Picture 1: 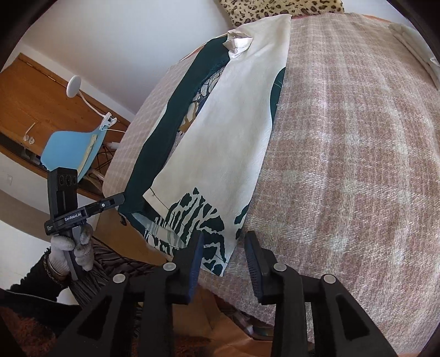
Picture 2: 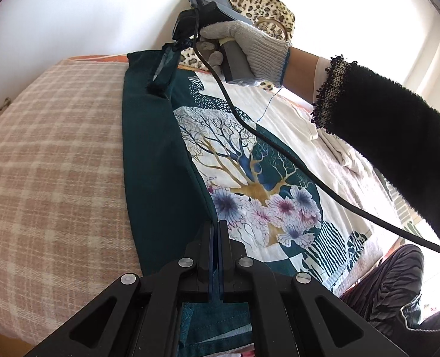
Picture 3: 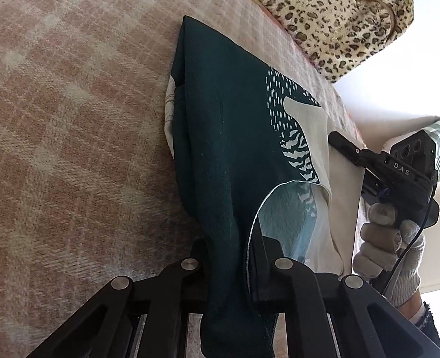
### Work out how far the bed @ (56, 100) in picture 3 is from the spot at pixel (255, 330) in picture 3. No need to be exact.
Approx. 13 cm.

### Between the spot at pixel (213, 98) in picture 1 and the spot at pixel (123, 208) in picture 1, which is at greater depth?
The spot at pixel (123, 208) in picture 1.

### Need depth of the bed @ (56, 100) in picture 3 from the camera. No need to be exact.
Approx. 8 cm.

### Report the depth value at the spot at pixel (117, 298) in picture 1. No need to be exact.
Approx. 5 cm.

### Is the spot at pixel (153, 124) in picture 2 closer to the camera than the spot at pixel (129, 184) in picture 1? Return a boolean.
True

